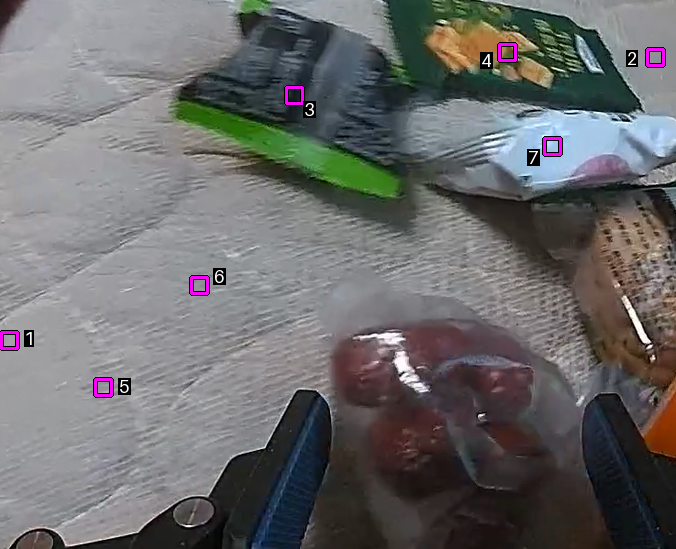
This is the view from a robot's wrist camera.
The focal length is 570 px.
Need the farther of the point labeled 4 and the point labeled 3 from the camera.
the point labeled 4
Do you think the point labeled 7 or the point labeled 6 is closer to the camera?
the point labeled 7
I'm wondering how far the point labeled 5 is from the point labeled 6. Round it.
0.04 meters
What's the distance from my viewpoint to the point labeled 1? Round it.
0.15 meters
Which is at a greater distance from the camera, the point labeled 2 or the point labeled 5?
the point labeled 2
